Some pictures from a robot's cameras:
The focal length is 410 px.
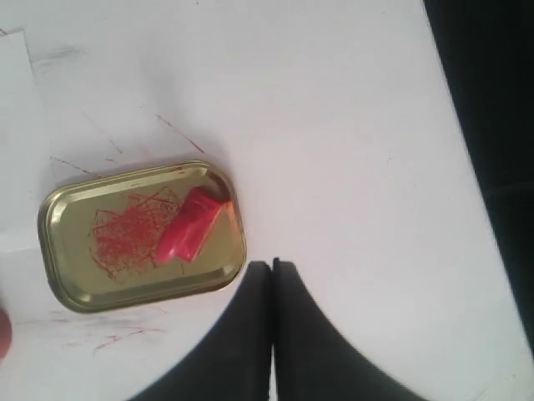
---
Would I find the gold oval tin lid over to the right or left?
left
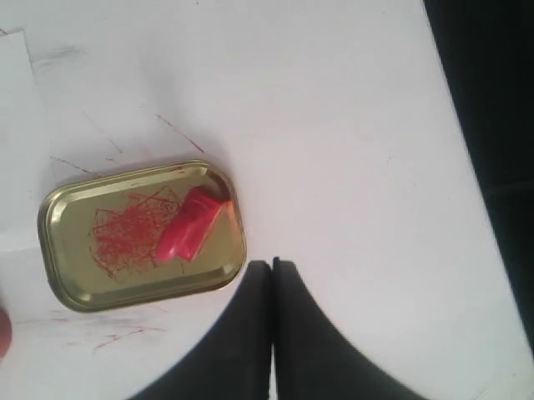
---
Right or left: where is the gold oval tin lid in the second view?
left
